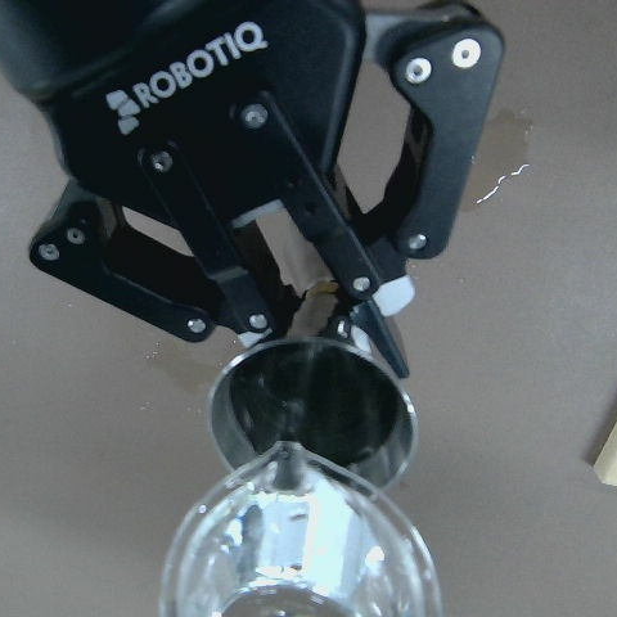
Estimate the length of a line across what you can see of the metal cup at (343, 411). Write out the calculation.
Real size: about 5.9 cm
Edges: (211, 393), (415, 421)
Size in the image = sqrt((415 - 211)^2 + (421 - 393)^2) = 206 px
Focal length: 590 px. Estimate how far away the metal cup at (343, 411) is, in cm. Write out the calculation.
Depth = focal length * real size / size in the image = 590 * 5.9 / 206 = 16.9 cm
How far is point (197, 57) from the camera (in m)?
0.148
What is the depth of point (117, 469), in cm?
49.0
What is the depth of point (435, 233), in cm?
18.2
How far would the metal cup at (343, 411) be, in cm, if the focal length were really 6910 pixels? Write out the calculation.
Depth = focal length * real size / size in the image = 6910 * 5.9 / 206 = 197.9 cm
